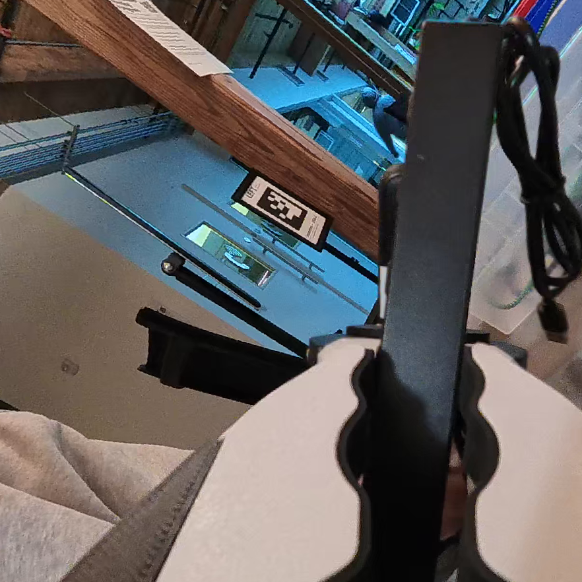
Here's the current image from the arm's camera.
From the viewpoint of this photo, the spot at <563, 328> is 274mm away.
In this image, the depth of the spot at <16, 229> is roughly 4677mm.
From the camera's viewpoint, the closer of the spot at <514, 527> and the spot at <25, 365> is the spot at <514, 527>.
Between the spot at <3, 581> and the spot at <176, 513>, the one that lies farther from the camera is the spot at <3, 581>.
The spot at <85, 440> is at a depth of 432mm.
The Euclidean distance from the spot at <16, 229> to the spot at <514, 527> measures 5012mm.
